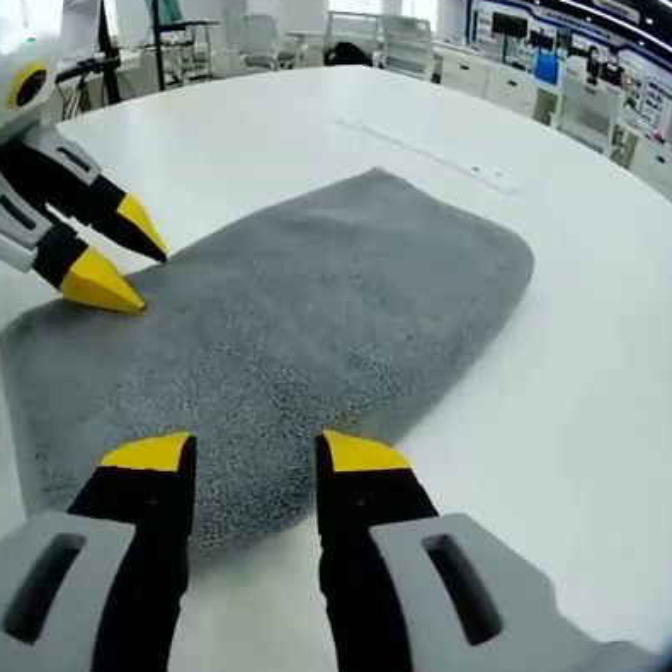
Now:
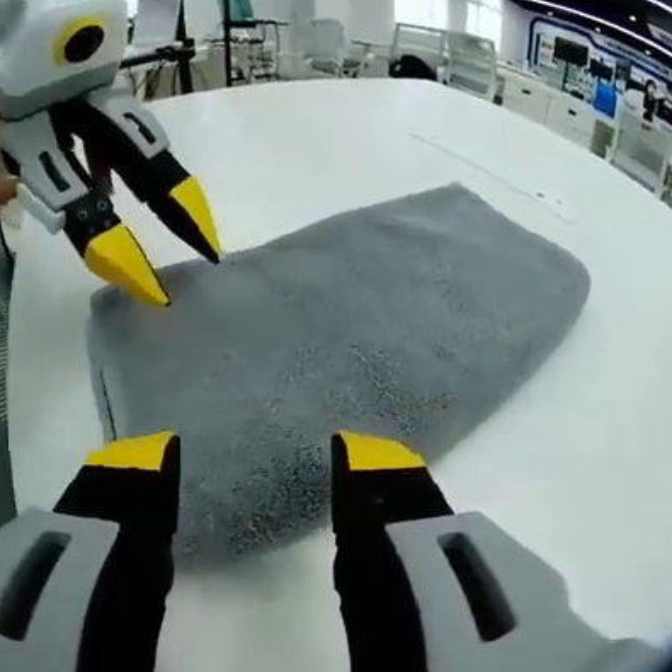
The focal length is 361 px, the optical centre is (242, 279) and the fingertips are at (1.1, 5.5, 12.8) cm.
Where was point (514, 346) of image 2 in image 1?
[441, 341]
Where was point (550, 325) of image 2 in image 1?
[487, 310]
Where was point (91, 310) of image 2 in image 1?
out of view
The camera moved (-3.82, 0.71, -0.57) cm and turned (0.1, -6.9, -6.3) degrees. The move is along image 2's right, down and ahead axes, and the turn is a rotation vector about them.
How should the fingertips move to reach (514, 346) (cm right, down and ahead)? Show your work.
In image 1: (441, 341)
Lens distortion: too large to triangulate
Estimated depth ≈ 19.5 cm
Right of the camera ≈ 18.9 cm
Down from the camera ≈ 4.6 cm
Offset = (right, down, depth) - fingertips = (18.9, 4.6, 19.5) - (1.1, 5.5, 12.8) = (17.8, -0.9, 6.7) cm
Between the fingers? no
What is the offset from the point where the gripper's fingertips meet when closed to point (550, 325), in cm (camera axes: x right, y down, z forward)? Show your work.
In image 1: (487, 310)
Lens distortion: too large to triangulate
Estimated depth ≈ 20.3 cm
Right of the camera ≈ 24.0 cm
Down from the camera ≈ 3.6 cm
Offset = (right, down, depth) - fingertips = (24.0, 3.6, 20.3) - (1.1, 5.5, 12.8) = (22.9, -1.9, 7.5) cm
Between the fingers? no
